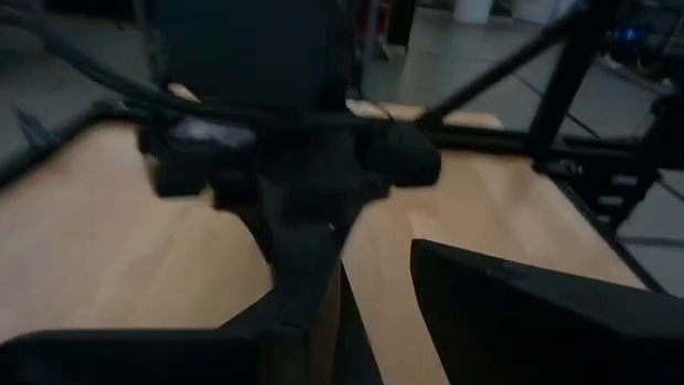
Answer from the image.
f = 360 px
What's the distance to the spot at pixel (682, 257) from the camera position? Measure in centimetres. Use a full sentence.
The spot at pixel (682, 257) lies at roughly 176 centimetres from the camera.
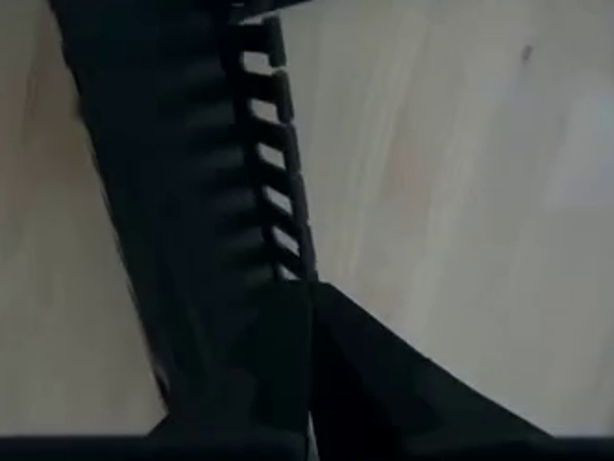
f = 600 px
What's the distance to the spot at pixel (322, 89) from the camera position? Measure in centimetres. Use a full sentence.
The spot at pixel (322, 89) lies at roughly 21 centimetres from the camera.
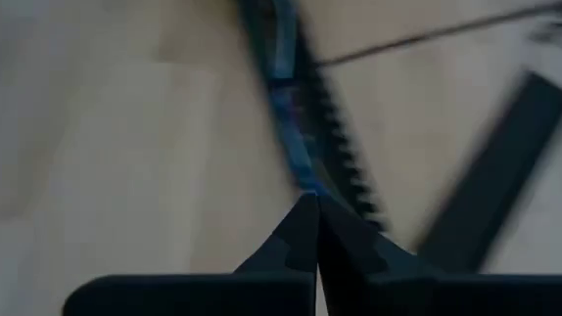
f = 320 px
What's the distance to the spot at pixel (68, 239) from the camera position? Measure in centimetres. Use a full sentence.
The spot at pixel (68, 239) lies at roughly 25 centimetres from the camera.
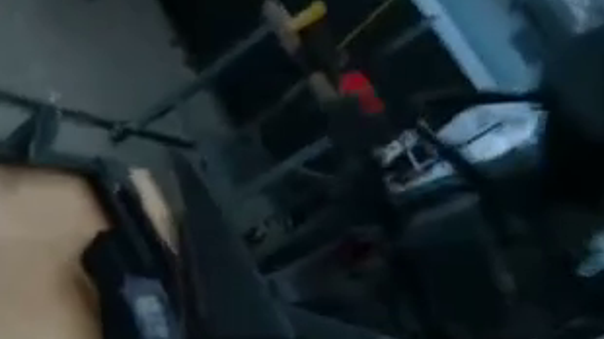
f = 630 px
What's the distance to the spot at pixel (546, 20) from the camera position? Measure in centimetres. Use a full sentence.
The spot at pixel (546, 20) lies at roughly 460 centimetres from the camera.
